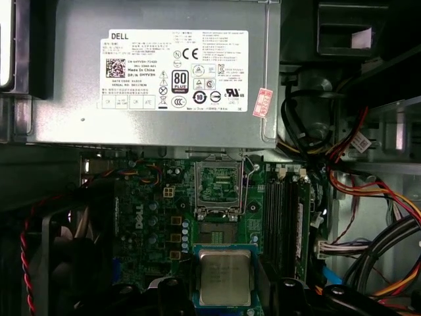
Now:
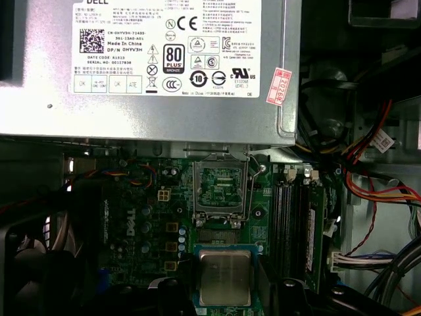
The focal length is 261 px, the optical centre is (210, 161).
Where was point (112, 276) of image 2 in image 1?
[122, 265]
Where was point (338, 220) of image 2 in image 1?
[324, 212]
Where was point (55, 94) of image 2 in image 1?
[87, 110]
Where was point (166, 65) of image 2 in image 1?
[174, 86]
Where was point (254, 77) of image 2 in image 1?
[243, 95]
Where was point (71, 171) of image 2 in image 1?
[87, 171]
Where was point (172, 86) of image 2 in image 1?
[179, 103]
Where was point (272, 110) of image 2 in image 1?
[257, 121]
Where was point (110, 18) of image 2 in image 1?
[130, 50]
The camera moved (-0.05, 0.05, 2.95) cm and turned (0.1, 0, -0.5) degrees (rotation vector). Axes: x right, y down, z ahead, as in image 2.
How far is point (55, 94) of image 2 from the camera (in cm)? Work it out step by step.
In image 1: (87, 110)
Lens distortion: small
Corrected for the turn = (87, 110) rotated by (-0.1, 0, 0.5) degrees = (87, 109)
Parallax in x = 87 - 55 = 32 px
Pixels from centre = 87 - 210 = -123 px
Depth = (focal length * move right - pixels from centre * move ahead) / parallax = (261 * (-0.05) - (-123) * 2.95) / 32 = (-13.05 - (-362.85)) / 32 = 349.8 / 32 = 10.9 cm
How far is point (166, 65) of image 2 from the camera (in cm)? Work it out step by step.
In image 1: (174, 86)
Lens distortion: small
Corrected for the turn = (174, 86) rotated by (-0.1, 0, 0.5) degrees = (175, 86)
Parallax in y = 86 - 65 = 21 px
Pixels from centre = 86 - 161 = -75 px
Depth = (focal length * move down - pixels from centre * move ahead) / parallax = (261 * 0.05 - (-75) * 2.95) / 21 = (13.05 - (-221.25)) / 21 = 234.3 / 21 = 11.2 cm
